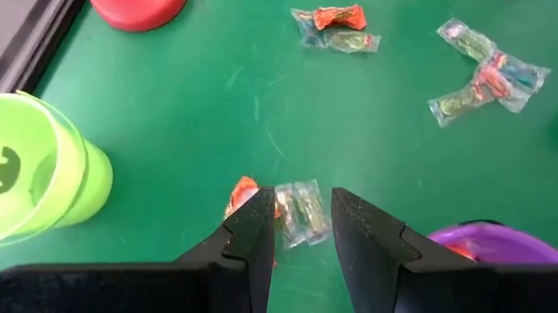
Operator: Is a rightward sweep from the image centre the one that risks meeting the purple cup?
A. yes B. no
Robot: A
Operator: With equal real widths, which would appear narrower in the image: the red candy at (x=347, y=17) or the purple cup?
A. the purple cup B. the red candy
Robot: B
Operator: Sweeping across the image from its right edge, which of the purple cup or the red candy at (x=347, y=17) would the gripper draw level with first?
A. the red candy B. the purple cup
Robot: B
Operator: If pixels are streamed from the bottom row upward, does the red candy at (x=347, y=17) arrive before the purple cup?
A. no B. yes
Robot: A
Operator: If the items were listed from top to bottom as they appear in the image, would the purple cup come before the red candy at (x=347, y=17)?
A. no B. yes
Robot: A
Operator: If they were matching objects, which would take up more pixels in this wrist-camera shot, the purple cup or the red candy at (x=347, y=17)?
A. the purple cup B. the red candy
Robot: A
